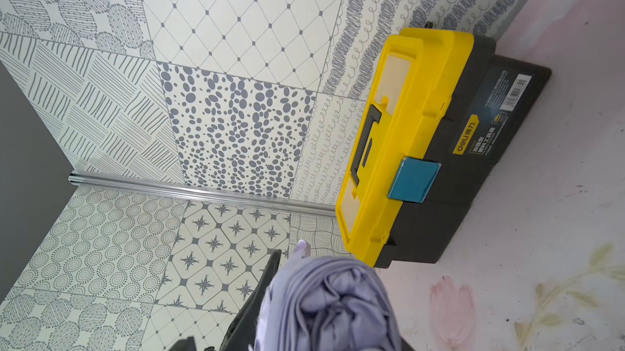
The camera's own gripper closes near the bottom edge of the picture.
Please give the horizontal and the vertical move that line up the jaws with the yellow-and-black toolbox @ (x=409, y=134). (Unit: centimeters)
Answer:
16.9 cm to the right, 0.3 cm up.
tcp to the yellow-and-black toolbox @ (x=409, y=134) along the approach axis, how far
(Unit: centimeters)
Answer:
~30.3 cm.
